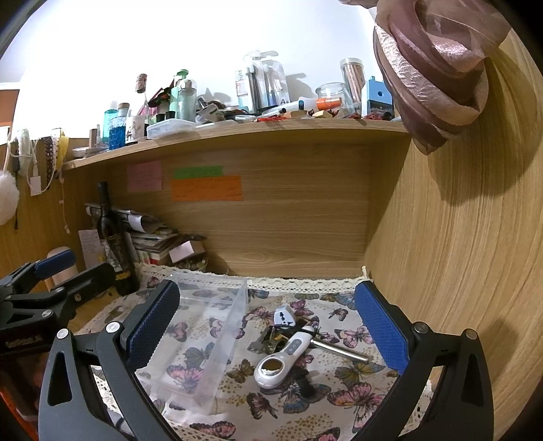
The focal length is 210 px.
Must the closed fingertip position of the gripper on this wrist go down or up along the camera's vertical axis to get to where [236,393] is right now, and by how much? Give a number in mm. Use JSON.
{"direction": "down", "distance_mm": 191}

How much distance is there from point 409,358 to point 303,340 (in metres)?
0.285

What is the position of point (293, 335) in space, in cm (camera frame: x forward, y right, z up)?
(31.7, 4.5, -18.5)

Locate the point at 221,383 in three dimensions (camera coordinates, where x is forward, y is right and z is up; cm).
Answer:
(23.2, -6.4, -22.5)

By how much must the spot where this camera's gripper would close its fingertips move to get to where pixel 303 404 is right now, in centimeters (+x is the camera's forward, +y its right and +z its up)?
(6.5, 4.7, -19.4)

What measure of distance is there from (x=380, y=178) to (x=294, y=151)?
0.673 ft

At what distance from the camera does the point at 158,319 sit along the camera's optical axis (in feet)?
0.259

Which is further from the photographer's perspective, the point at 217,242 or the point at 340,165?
the point at 217,242

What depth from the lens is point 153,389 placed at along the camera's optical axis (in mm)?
198

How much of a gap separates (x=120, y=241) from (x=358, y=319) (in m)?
0.549

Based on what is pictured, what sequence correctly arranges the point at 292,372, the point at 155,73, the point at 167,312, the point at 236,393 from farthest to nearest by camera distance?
the point at 155,73 → the point at 292,372 → the point at 236,393 → the point at 167,312

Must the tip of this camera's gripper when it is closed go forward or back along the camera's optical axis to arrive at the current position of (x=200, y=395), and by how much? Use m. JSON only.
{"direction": "forward", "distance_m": 0.055}

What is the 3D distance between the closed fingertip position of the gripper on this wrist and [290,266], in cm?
42.6

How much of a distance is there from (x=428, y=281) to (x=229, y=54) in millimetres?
665

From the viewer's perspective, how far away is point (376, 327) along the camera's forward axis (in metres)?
0.079

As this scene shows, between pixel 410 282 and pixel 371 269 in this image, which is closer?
pixel 410 282

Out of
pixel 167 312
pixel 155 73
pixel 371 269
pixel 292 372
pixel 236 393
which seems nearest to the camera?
pixel 167 312

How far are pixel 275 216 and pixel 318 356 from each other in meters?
0.335

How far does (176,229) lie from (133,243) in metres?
0.142

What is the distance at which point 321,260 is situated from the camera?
527 millimetres

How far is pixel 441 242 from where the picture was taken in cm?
18.3

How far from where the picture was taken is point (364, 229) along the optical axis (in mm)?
487

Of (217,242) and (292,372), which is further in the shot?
(217,242)

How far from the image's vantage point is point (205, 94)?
1.538 ft

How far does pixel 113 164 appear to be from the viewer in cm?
53.6

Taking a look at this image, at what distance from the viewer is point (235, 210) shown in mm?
527

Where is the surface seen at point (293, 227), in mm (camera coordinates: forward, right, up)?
(517, 66, -6)
